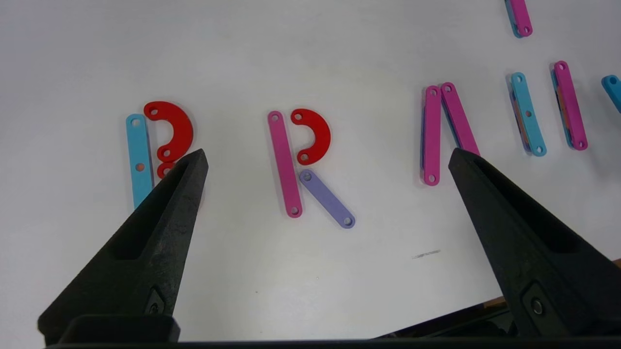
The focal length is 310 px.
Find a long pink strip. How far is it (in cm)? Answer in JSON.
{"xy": [432, 93], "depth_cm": 40.4}
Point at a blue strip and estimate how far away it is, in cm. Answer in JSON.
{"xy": [518, 79], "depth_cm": 42.8}
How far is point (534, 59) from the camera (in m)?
0.447
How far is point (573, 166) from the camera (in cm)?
42.7
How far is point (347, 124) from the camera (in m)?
0.392
